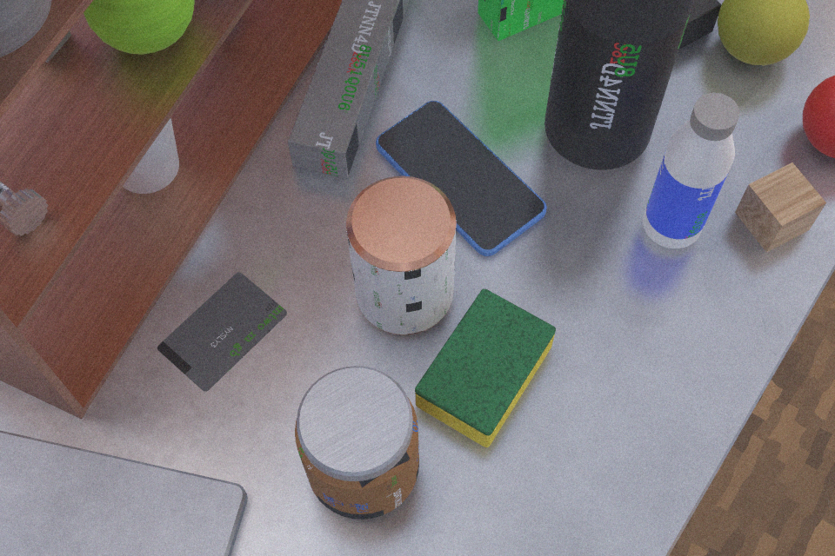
So how far away from us is the phone near 463,176 in this picture?
(a) 850 mm (b) 466 mm (c) 256 mm (d) 140 mm

(a)

Work out how much farther the point at 655,117 lies from the camera than the jar near 358,441 does.
(a) 94 mm (b) 174 mm (c) 322 mm

(b)

Which is closer to where the photo was taken from, the point at 467,400 or the point at 773,515?
(a) the point at 773,515 (b) the point at 467,400

(b)

Find which of the point at 444,3 and the bottle near 692,173 lies farther from the camera.
(a) the bottle near 692,173 (b) the point at 444,3

(b)

does the camera sit more than 400 mm from the sponge near 484,367
(a) No (b) Yes

(b)

